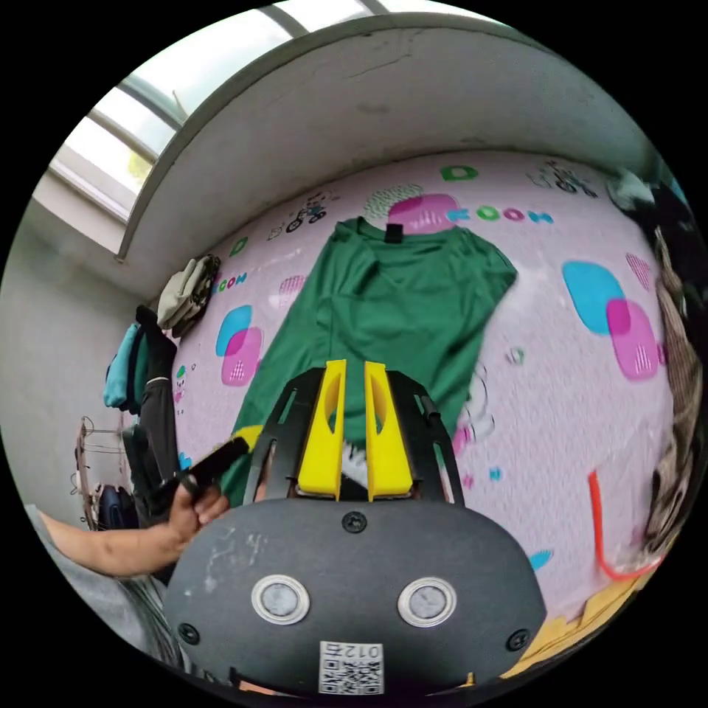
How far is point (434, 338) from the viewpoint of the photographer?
8.92 inches

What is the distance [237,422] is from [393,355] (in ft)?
0.92

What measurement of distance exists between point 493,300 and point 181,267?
51.56 inches

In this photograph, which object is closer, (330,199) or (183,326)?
(330,199)

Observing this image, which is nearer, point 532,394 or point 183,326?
point 532,394

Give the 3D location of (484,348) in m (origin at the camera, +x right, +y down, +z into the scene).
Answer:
(0.145, -0.013, 0.207)

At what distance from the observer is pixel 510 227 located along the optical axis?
229mm

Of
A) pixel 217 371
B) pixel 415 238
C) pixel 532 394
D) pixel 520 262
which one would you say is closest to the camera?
pixel 532 394

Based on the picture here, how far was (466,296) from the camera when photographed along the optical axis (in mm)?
222

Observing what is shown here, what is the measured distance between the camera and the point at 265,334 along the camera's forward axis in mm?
356

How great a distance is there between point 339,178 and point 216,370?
0.60 m

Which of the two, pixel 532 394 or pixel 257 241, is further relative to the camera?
pixel 257 241

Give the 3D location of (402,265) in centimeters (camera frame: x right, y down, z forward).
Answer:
(6.8, -13.8, 28.0)

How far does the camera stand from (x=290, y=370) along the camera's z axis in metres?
0.29

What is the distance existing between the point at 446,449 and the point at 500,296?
0.23 meters

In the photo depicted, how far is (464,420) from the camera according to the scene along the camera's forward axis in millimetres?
196

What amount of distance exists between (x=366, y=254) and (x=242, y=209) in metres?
0.60

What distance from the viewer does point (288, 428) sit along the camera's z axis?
74 mm

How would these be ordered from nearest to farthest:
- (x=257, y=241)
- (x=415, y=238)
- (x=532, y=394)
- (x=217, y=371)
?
(x=532, y=394), (x=415, y=238), (x=217, y=371), (x=257, y=241)

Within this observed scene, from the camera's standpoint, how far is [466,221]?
26.2 centimetres

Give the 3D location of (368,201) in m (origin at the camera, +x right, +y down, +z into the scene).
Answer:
(0.028, -0.340, 0.369)

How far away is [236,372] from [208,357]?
5.78 inches

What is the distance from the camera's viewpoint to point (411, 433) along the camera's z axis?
0.07m
